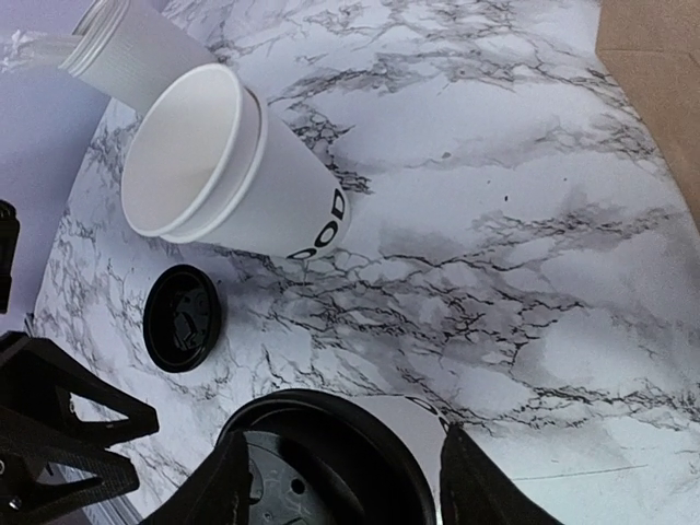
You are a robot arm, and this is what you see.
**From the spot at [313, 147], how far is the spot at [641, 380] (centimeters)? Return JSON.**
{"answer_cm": 27.0}

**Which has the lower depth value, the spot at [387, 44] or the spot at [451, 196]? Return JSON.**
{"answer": "spot at [451, 196]"}

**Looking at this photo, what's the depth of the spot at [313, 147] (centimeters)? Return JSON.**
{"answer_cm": 28.2}

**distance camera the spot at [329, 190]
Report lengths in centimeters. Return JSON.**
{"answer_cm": 21.9}

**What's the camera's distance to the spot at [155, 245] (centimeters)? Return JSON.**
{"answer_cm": 35.6}

